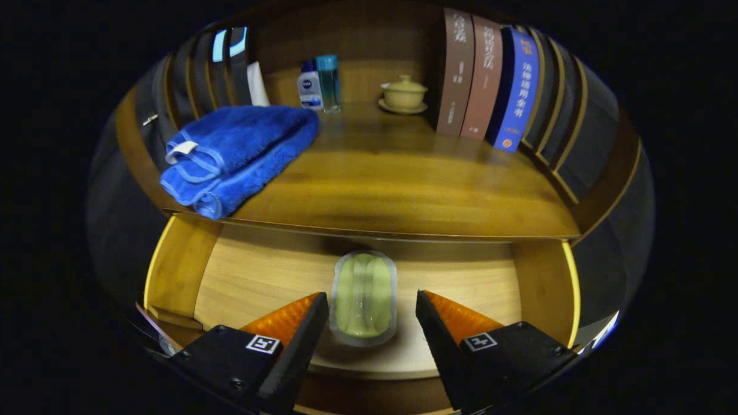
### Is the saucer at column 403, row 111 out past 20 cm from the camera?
Yes.

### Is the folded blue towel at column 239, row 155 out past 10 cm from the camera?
Yes.

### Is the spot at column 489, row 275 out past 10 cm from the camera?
Yes.

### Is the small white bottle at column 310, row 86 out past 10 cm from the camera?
Yes.

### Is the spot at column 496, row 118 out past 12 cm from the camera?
Yes.

